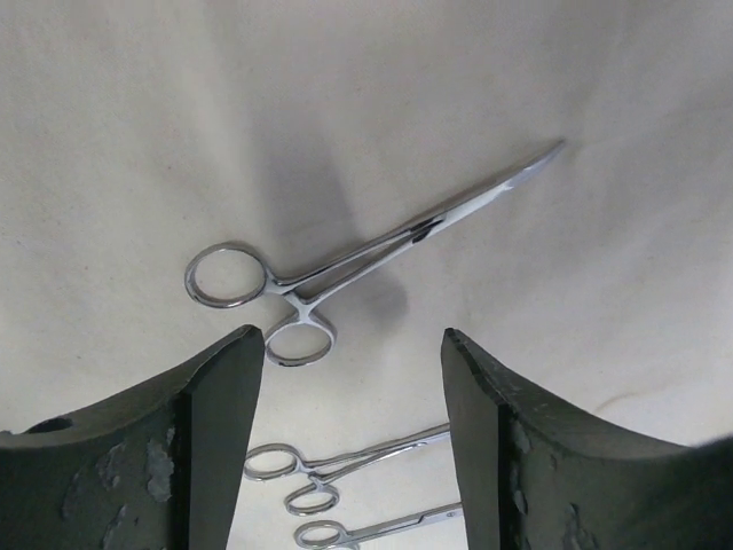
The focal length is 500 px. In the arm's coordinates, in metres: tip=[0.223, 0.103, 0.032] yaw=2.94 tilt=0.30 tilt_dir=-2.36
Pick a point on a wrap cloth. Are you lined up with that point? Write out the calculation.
Wrap cloth: at (60, 138)
Going straight down, the gripper lands at: (341, 286)
Gap right in the image ≈ -0.072 m
Gap up in the image ≈ 0.056 m
Image right, in the arm's axes = (cos(yaw), sin(yaw)) = (cos(2.94), sin(2.94)) = (-0.980, 0.200)
Image up, in the arm's axes = (-sin(yaw), cos(yaw)) = (-0.200, -0.980)
Move = gap right * image right + gap up * image up = -0.072 * (-0.980, 0.200) + 0.056 * (-0.200, -0.980) = (0.059, -0.069) m
New position = tip + move = (0.223, 0.103) + (0.059, -0.069) = (0.282, 0.034) m
Length of the move = sqrt(0.059^2 + (-0.069)^2) = 0.091 m
Lined up (within 0.02 m)? 0.091 >= 0.02, so no
